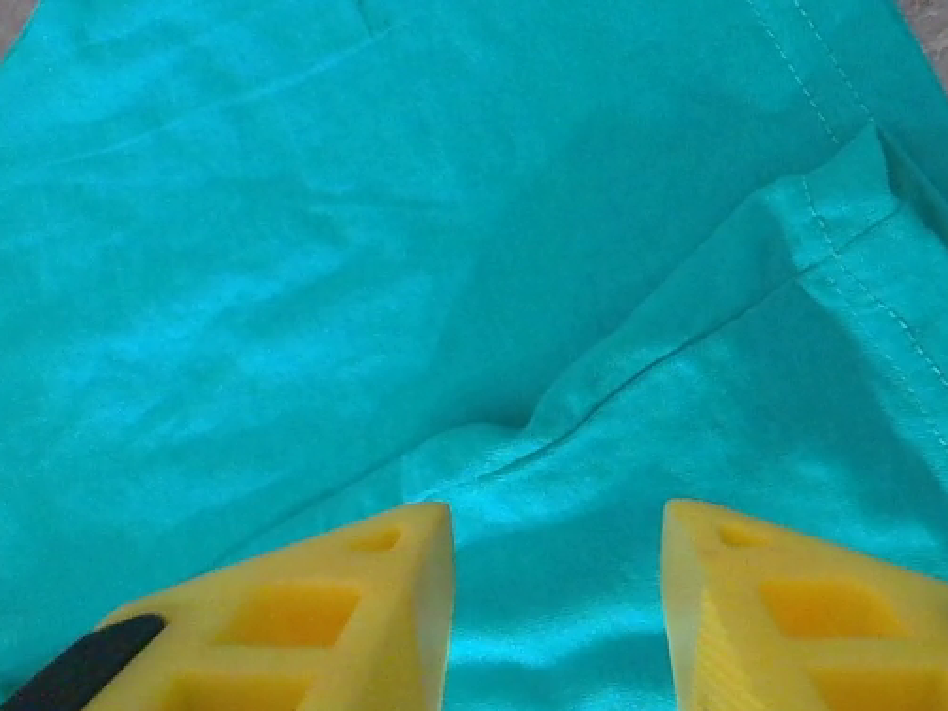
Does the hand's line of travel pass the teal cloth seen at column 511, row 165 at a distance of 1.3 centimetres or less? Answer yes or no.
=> no
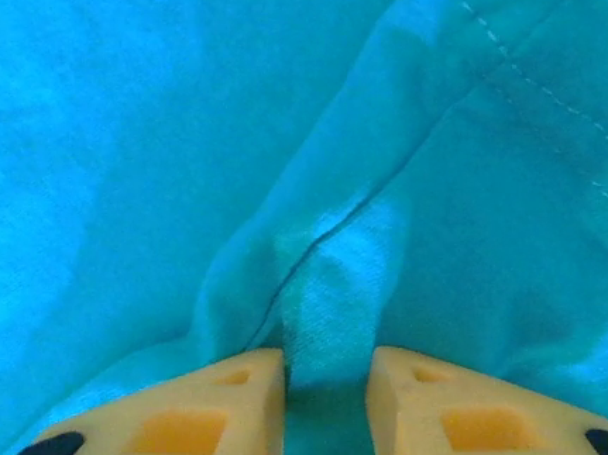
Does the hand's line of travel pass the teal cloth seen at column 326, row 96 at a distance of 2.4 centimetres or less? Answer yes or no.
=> no
